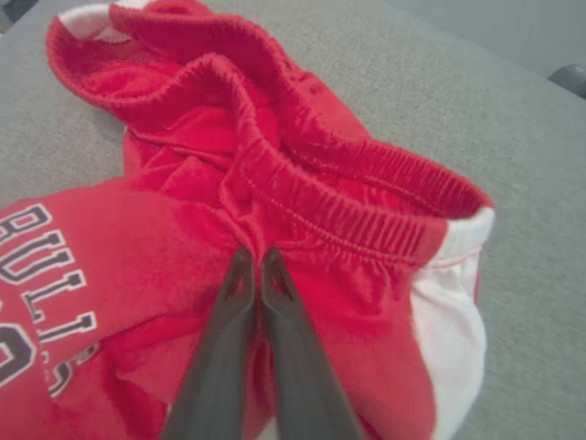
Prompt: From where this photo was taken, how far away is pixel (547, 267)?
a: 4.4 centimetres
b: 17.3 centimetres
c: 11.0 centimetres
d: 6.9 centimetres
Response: b

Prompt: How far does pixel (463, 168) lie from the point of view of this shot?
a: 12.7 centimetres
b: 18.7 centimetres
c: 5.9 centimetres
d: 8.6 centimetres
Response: b

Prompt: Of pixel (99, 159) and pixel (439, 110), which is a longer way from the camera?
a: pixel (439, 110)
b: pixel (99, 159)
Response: a

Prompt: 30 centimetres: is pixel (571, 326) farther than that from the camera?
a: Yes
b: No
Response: b

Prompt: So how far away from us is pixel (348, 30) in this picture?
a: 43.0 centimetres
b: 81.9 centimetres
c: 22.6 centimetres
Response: c

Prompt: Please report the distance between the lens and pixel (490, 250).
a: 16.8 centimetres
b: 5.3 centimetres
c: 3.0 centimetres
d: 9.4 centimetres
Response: a

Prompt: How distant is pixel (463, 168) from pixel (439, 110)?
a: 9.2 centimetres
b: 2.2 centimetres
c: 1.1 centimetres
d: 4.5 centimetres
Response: d

